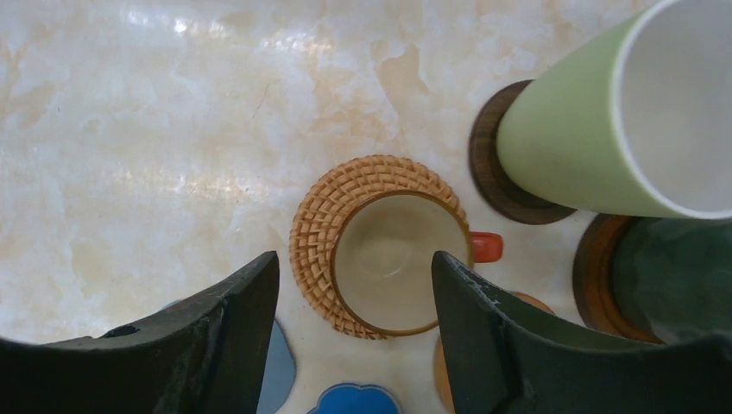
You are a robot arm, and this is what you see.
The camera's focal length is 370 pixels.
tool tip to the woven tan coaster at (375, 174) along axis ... 2.9 inches.
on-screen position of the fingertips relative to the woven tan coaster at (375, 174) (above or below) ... Below.
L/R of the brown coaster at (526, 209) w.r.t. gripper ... Right.
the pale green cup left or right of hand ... Right.
